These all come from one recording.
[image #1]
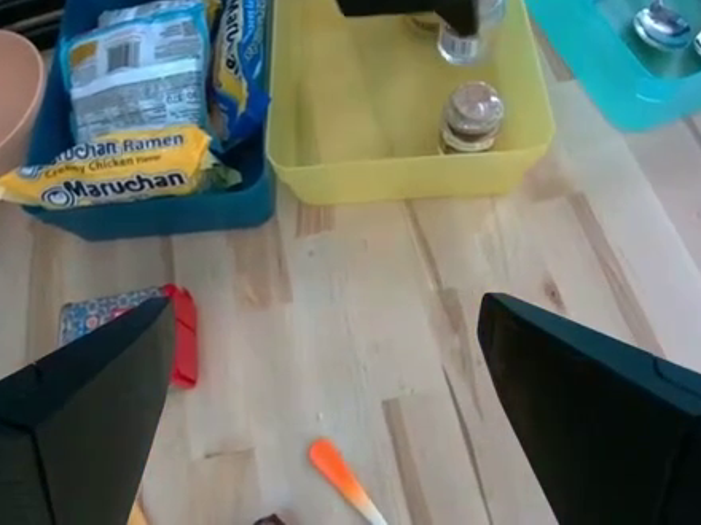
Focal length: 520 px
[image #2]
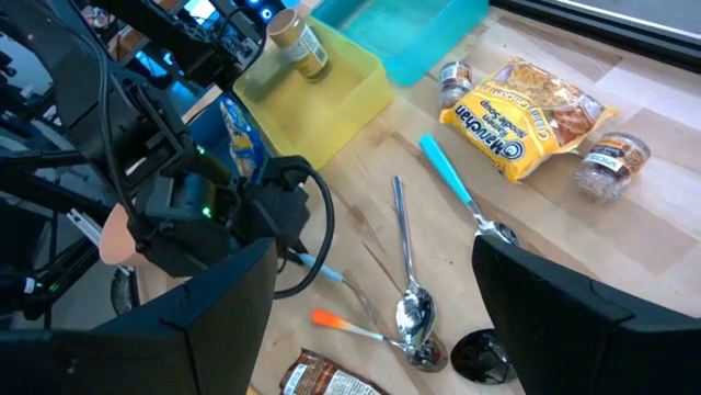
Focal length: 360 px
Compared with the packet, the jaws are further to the left in the image.
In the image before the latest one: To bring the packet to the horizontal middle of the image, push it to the right.
